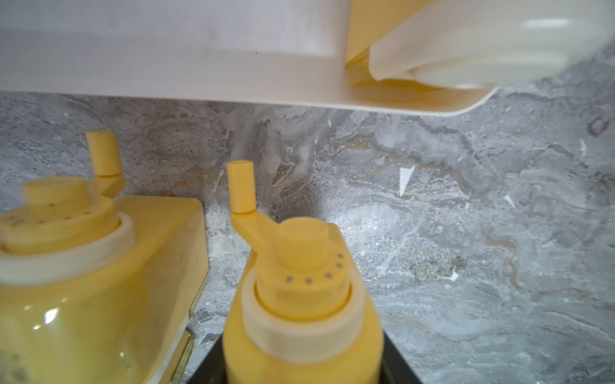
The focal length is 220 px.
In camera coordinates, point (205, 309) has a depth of 16 centimeters.
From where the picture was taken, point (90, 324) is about 7 centimeters away.
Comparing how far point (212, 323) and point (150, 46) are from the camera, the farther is point (212, 323).
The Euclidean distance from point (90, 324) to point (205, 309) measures 11 centimeters.
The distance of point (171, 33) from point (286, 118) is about 7 centimeters.
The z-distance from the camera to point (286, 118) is 12 centimeters.
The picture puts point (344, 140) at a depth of 13 centimeters.
